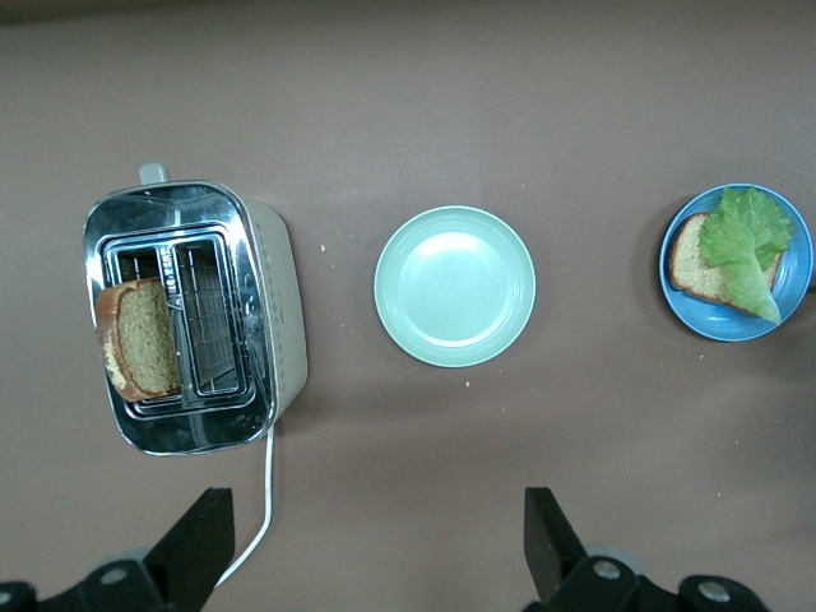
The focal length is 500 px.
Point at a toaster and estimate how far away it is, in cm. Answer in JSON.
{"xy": [217, 247], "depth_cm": 43.5}
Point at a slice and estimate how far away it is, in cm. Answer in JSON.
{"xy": [134, 332], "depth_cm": 41.7}
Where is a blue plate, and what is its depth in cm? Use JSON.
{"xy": [715, 321], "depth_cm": 63.2}
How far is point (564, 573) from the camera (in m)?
0.112
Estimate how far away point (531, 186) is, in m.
0.622
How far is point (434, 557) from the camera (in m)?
0.660
